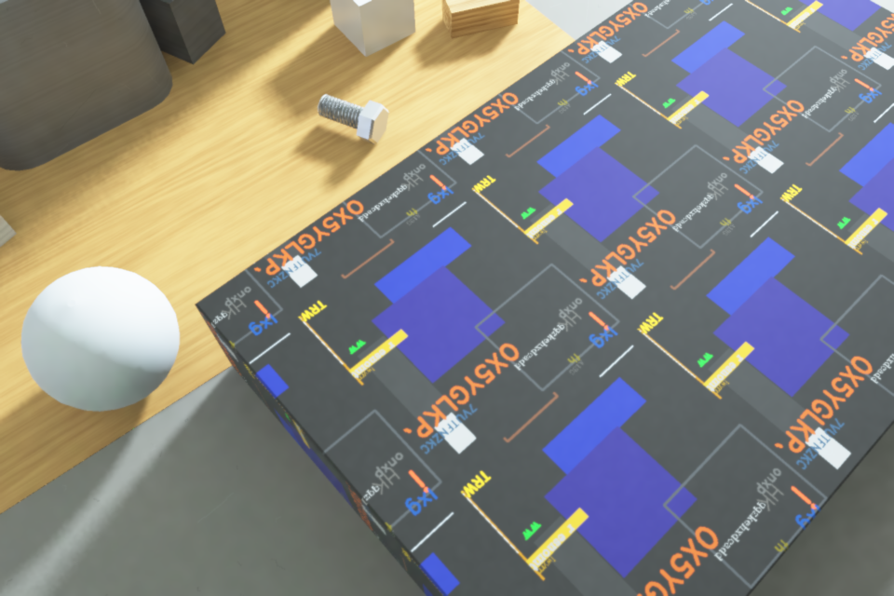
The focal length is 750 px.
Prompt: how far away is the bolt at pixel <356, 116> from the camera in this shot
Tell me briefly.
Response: Approximately 37.8 cm.

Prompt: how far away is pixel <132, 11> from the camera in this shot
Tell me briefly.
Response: Approximately 35.9 cm.

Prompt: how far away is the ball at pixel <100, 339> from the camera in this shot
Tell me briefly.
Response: Approximately 27.2 cm.

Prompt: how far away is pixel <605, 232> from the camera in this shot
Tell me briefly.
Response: Approximately 29.0 cm.

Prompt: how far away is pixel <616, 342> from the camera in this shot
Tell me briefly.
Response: Approximately 26.6 cm.

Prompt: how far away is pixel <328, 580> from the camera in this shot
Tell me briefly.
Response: Approximately 27.9 cm.

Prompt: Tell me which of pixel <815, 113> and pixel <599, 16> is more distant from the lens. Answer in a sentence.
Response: It would be pixel <599, 16>.

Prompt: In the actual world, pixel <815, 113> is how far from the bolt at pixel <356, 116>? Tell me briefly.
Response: Around 21.2 cm.

